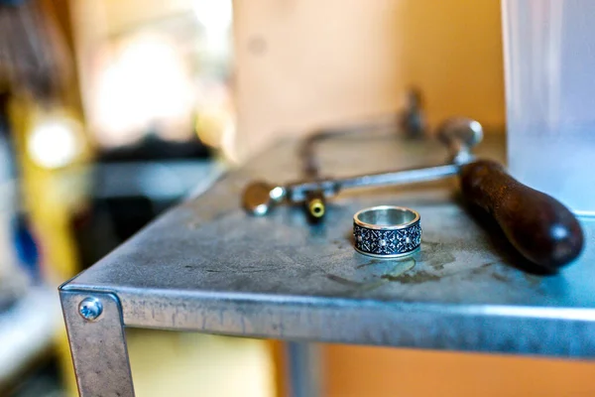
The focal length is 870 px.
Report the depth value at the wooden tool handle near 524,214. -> 10.4 inches
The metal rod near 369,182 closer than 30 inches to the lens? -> Yes
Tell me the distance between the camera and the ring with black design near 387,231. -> 11.1 inches
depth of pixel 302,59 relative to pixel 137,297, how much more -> 9.2 inches
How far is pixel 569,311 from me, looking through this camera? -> 9.7 inches
